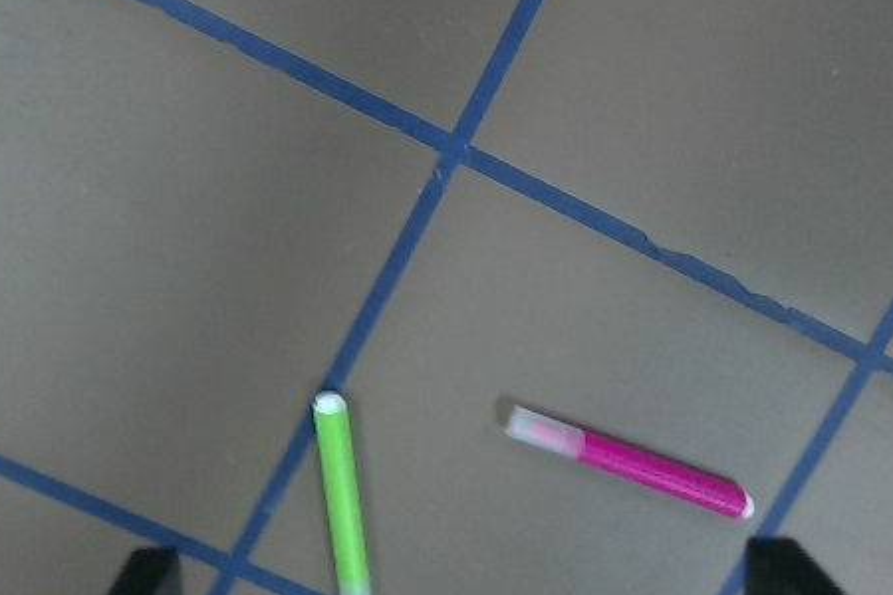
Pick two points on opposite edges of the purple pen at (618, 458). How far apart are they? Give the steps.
Physical span ≈ 13.2 cm
Opposite edges: (508, 418), (753, 507)
Span in the image = √((753 − 508)² + (507 − 418)²) = 261 px
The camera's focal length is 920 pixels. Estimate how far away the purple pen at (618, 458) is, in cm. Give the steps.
Distance = focal length × physical span / span in the image = 920 × 13.2 / 261 = 46.5 cm
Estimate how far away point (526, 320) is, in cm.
45.3
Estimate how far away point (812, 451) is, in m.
0.47
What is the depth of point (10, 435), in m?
0.45
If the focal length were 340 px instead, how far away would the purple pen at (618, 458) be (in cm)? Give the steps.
Distance = focal length × physical span / span in the image = 340 × 13.2 / 261 = 17.2 cm
